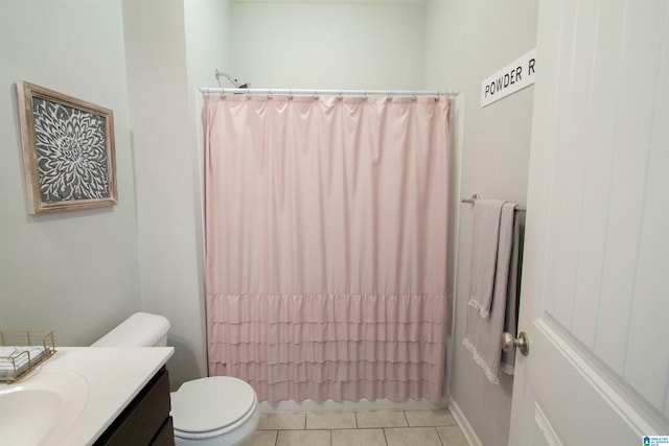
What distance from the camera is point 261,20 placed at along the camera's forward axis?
6.74ft

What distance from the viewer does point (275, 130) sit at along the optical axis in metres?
1.57

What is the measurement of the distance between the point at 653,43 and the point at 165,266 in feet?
6.21

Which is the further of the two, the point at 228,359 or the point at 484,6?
the point at 228,359

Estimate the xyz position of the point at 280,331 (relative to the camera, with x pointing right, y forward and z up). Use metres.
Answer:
(-0.33, 1.68, -0.66)

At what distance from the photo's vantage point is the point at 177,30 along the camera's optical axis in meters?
1.40

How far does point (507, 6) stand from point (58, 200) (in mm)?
1937

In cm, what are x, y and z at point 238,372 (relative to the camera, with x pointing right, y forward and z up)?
(-59, 171, -92)

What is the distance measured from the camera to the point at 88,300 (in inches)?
47.4

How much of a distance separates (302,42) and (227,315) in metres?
2.01

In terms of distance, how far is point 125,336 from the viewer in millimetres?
1187

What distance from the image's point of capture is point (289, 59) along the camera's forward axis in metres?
2.10

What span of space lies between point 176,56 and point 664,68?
1.76m

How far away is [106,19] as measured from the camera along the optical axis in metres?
1.29

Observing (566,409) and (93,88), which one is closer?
(566,409)

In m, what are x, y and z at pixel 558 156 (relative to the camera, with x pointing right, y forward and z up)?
(0.51, 0.63, 0.15)

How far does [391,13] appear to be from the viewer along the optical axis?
6.73 feet

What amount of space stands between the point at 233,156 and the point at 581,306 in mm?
1584

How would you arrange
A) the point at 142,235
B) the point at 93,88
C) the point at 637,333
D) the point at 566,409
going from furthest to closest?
the point at 142,235
the point at 93,88
the point at 566,409
the point at 637,333

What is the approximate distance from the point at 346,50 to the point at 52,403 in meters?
2.40

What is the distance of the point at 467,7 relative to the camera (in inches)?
57.0

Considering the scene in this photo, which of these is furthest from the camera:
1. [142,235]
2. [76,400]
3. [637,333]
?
[142,235]

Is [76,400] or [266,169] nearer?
[76,400]
